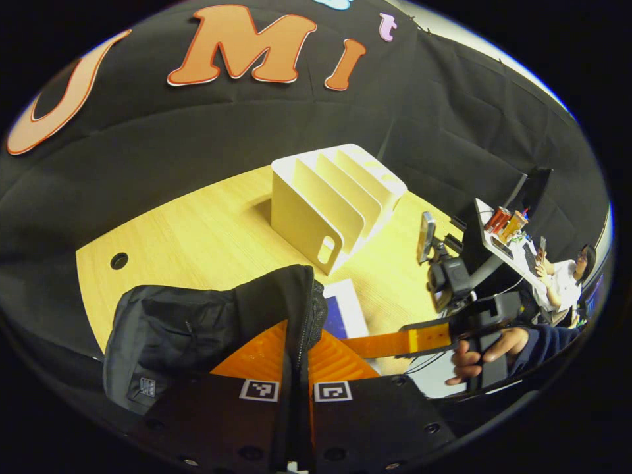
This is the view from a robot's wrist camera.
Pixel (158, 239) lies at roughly 49 cm from the camera.
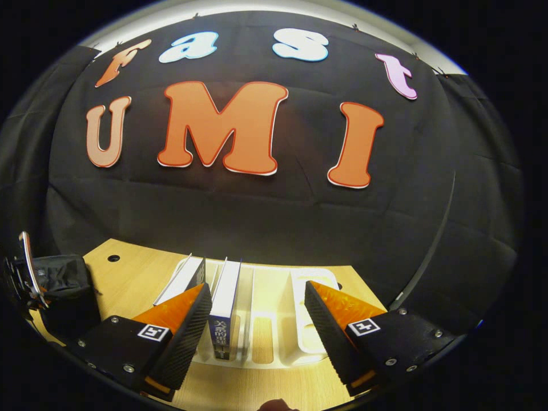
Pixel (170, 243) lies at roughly 57 cm from the camera.
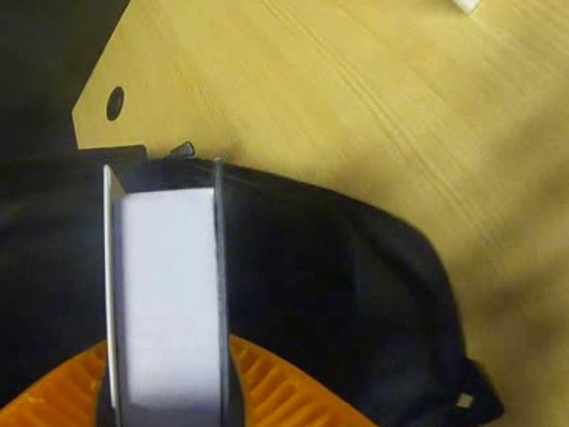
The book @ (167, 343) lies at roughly 12 cm from the camera.
